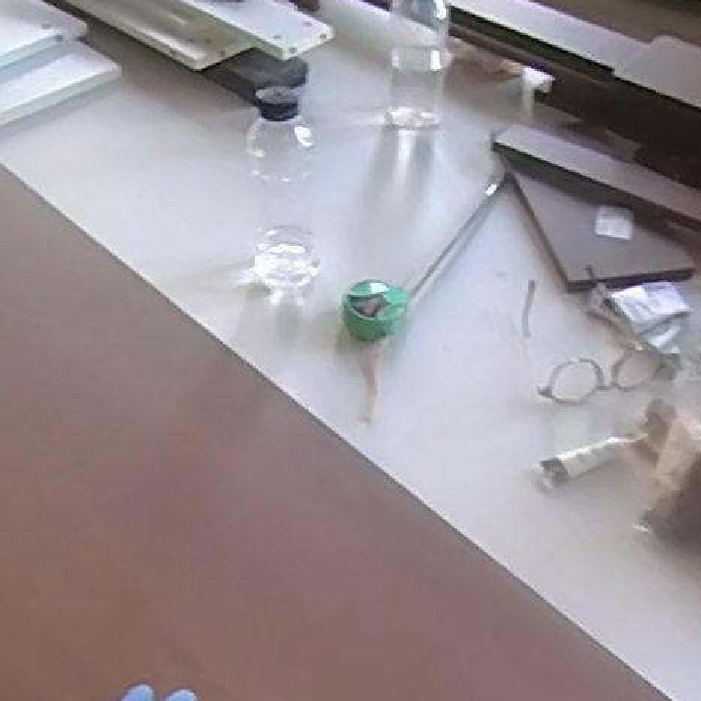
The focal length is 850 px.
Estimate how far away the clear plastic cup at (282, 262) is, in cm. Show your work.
Endpoints: (286, 224), (286, 293)
True size ≈ 7.6 cm
Size in pixels = 293 - 224 = 69 px
Depth = focal length * true size / size in pixels = 850 * 7.6 / 69 = 93.6 cm
